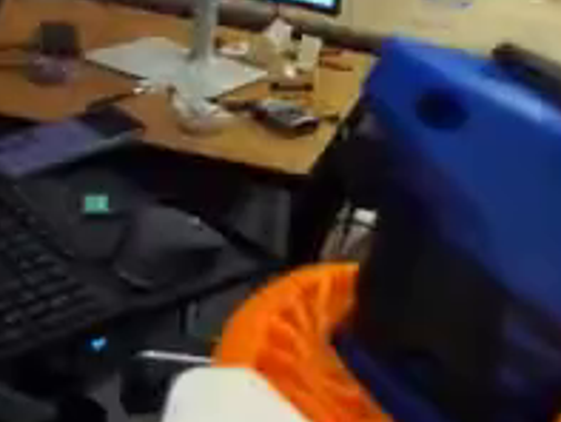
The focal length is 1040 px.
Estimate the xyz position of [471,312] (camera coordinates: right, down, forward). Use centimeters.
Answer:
(2.7, 1.4, 14.7)

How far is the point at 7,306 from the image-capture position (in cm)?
89.5

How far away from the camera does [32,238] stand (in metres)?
0.994

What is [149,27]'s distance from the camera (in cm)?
198.3

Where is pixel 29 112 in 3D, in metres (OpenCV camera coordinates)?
(-0.342, -0.137, 1.544)

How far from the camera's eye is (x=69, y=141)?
3.891 feet

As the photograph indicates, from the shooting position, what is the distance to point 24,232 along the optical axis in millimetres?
1005

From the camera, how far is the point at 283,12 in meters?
2.087

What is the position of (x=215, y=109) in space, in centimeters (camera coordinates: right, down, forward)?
(-9.3, -15.1, 159.9)

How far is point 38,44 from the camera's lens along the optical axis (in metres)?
1.818

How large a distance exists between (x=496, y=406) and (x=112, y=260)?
0.842m

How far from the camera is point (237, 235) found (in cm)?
104.7

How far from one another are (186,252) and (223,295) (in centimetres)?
5.5

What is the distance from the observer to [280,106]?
1634mm
